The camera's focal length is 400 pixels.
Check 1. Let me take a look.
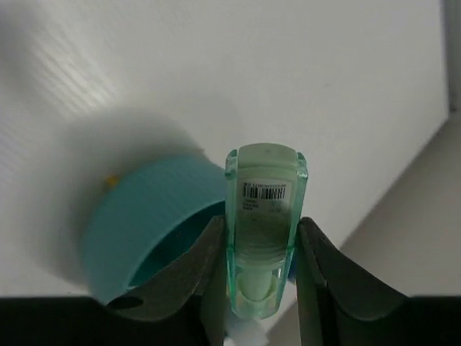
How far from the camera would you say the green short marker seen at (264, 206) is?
121 millimetres
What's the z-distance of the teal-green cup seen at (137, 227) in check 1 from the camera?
263 millimetres
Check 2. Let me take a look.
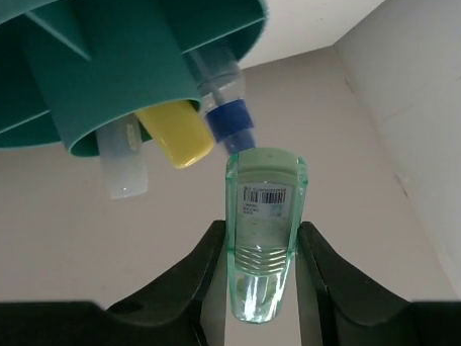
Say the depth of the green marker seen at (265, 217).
122 millimetres
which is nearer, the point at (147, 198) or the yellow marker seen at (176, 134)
the yellow marker seen at (176, 134)
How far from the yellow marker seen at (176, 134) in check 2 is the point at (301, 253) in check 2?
113 millimetres
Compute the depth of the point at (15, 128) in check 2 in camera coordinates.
214 millimetres
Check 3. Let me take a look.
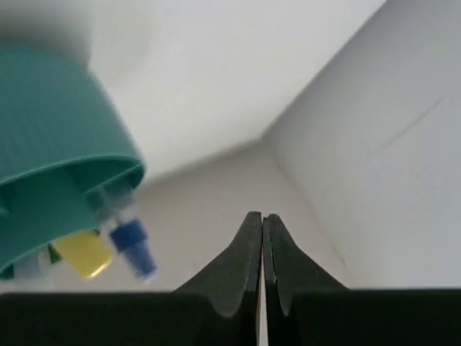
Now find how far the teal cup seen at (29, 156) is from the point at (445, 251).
626 millimetres
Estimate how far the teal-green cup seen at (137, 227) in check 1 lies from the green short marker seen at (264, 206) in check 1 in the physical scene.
160 millimetres
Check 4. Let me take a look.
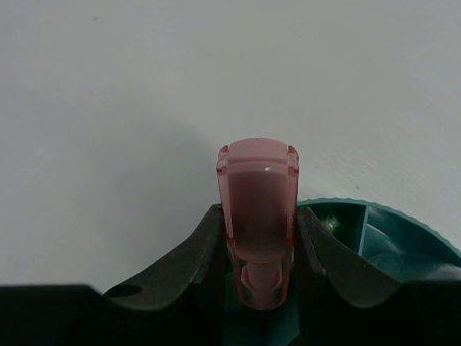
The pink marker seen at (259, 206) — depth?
128 millimetres
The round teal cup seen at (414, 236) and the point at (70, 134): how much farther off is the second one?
114 millimetres
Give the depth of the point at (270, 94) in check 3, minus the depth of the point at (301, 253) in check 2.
483 millimetres
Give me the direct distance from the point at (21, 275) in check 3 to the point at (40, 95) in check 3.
111 millimetres
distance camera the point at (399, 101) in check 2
665 millimetres
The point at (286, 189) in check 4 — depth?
125 millimetres
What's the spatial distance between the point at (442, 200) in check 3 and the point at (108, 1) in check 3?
547 millimetres
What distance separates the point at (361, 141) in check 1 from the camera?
520 millimetres
